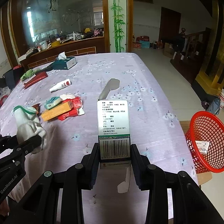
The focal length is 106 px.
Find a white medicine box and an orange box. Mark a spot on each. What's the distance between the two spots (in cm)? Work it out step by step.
White medicine box: pixel (113, 124), depth ~ 11.3 cm
Orange box: pixel (57, 111), depth ~ 27.5 cm
Offset in the image plane ~ 16.5 cm
Depth offset = 27.5 - 11.3 = 16.2 cm
Distance = sqrt(offset in the image plane**2 + depth offset**2) = sqrt(16.5**2 + 16.2**2) = 23.1 cm
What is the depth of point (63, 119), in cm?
29.2
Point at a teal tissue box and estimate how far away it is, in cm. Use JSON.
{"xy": [64, 62], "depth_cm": 49.7}
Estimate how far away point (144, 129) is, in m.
0.27
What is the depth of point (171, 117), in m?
0.28
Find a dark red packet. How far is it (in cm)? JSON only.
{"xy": [36, 78], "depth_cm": 48.1}
